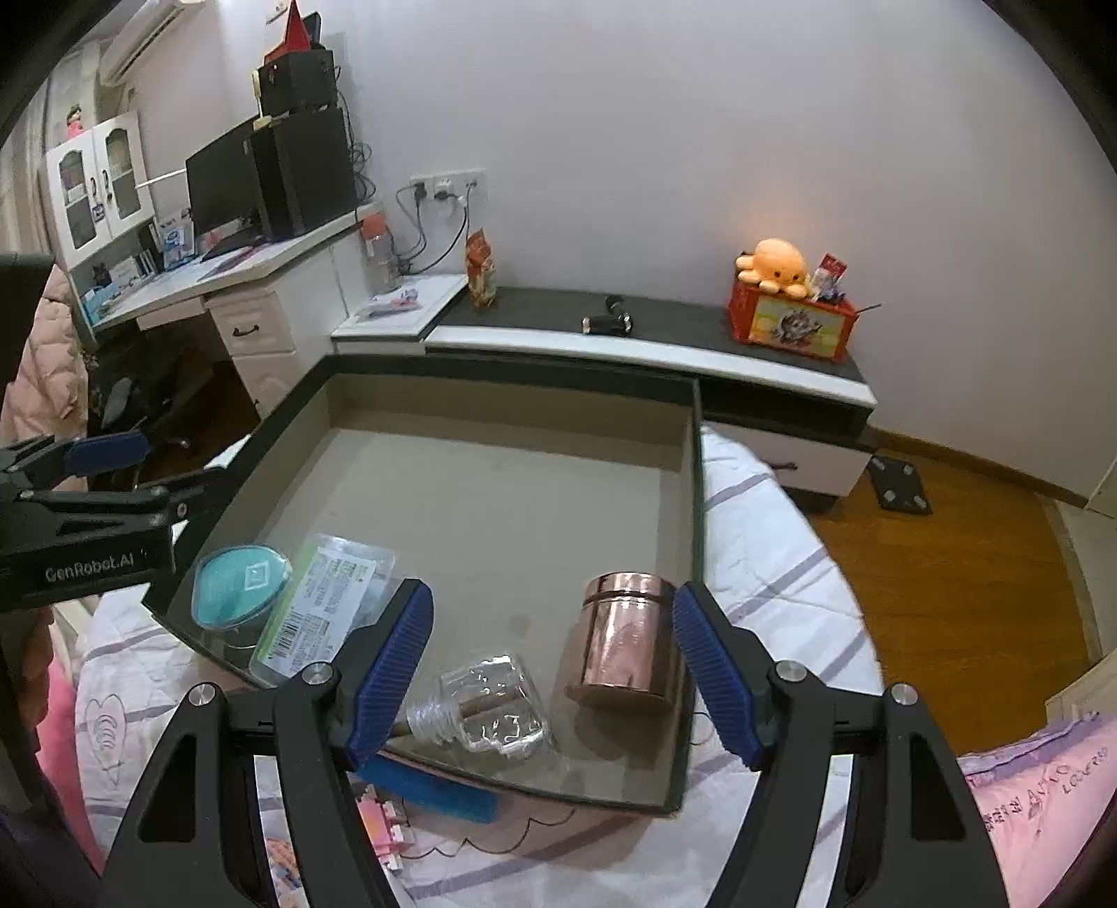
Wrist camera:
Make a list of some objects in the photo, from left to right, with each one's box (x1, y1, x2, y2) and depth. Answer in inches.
1. large gray box: [145, 356, 702, 814]; 10.5 in
2. teal round container: [191, 545, 292, 648]; 7.1 in
3. white green plastic package: [249, 534, 399, 687]; 7.3 in
4. black computer case: [249, 107, 357, 240]; 31.7 in
5. clear plastic bottle: [360, 212, 401, 296]; 44.5 in
6. clear plastic bottle: [406, 654, 549, 759]; 6.4 in
7. orange snack bag: [465, 229, 496, 309]; 41.5 in
8. copper metal canister: [566, 572, 681, 712]; 6.0 in
9. red toy box: [728, 279, 858, 362]; 35.6 in
10. orange octopus plush toy: [736, 238, 812, 300]; 32.9 in

